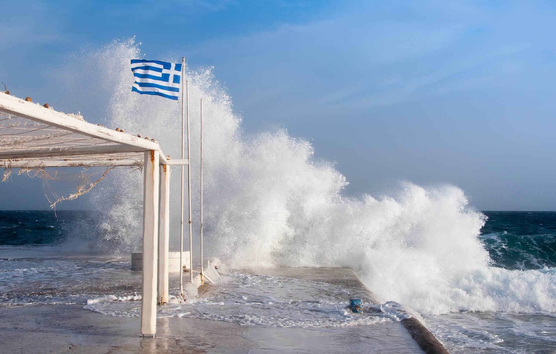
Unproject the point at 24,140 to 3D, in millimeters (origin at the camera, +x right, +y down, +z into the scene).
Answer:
(-3020, -436, 5141)

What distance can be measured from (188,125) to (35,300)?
4290mm

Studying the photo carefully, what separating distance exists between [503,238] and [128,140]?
27.2 m

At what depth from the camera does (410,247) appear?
17.1 metres

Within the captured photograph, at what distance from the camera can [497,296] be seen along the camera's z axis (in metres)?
11.6

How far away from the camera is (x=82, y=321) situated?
631 centimetres

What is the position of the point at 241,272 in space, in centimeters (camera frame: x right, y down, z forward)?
(-107, 279, 1252)

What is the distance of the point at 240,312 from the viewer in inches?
287

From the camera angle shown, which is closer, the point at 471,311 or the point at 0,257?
the point at 471,311

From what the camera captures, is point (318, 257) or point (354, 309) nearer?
point (354, 309)

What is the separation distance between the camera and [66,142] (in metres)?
5.67

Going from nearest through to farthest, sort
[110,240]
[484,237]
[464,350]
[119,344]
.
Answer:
[119,344], [464,350], [110,240], [484,237]

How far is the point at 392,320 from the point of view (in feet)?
22.2

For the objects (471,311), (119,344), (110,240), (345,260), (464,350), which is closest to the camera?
(119,344)

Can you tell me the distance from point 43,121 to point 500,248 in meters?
25.9

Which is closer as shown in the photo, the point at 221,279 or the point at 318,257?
the point at 221,279

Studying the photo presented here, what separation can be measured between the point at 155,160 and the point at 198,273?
6.04 meters

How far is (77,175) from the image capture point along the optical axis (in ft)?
24.6

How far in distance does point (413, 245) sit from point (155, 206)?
14.5 m

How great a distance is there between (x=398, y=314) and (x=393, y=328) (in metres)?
0.82

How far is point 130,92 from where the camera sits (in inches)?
790

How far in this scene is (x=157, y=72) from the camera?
6945mm

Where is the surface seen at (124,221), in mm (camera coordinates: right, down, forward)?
(-7664, 2240, 21609)
